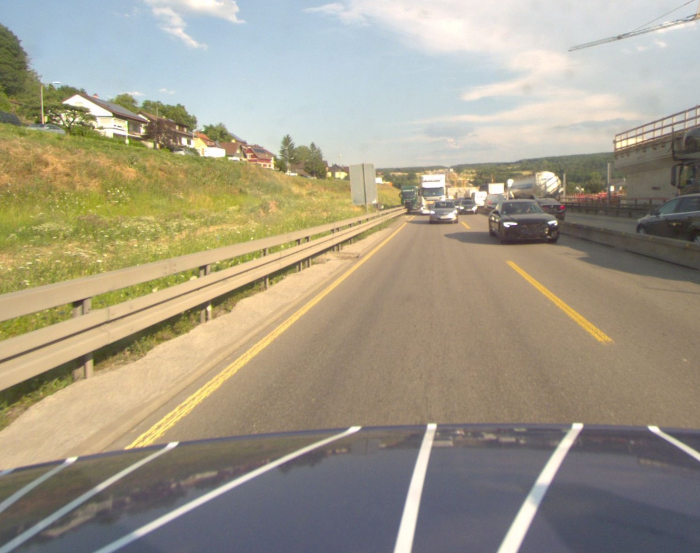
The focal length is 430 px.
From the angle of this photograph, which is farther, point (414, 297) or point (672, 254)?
point (672, 254)

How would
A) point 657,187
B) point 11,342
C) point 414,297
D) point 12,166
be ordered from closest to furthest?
point 11,342
point 414,297
point 12,166
point 657,187

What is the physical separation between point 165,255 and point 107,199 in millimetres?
19732

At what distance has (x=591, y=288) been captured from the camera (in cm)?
702

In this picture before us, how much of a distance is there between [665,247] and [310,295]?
751 cm

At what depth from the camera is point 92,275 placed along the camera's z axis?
953cm

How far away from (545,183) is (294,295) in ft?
108

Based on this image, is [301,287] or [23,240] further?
[23,240]

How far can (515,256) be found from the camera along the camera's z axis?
1137 cm

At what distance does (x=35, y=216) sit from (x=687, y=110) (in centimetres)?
3412

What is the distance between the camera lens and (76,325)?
4.26 metres

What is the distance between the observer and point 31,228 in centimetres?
1814

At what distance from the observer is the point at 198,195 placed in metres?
38.9

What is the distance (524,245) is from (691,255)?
6410 mm

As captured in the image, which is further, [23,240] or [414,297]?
[23,240]

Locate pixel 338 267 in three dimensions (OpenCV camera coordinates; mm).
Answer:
(-153, -254, 11203)

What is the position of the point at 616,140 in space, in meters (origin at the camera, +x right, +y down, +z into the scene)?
(22.54, -11.16, 31.60)

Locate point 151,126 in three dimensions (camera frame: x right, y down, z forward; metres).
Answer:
(-34.46, -27.34, 82.51)

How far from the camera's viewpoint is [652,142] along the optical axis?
2609cm

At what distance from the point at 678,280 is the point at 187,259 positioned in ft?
34.7

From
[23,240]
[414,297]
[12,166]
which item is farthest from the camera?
[12,166]

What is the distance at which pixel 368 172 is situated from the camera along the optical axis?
21083 millimetres

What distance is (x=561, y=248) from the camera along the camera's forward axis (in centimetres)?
1234
